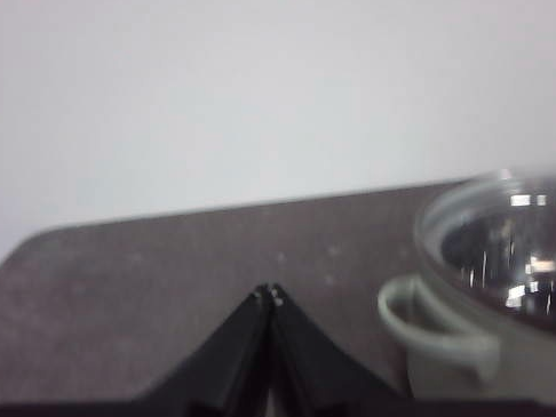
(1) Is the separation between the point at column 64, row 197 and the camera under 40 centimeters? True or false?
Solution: false
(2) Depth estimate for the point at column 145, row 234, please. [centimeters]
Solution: ~74.4 centimeters
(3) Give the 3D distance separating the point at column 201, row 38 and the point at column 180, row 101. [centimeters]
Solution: ~9.5 centimeters
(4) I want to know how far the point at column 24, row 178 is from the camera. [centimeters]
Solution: ~77.0 centimeters
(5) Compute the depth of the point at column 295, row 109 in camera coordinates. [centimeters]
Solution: ~77.2 centimeters
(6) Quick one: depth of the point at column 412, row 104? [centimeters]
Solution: ~78.4 centimeters
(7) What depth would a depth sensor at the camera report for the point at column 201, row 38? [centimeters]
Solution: ~72.1 centimeters
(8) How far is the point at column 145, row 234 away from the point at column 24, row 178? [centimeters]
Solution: ~20.7 centimeters
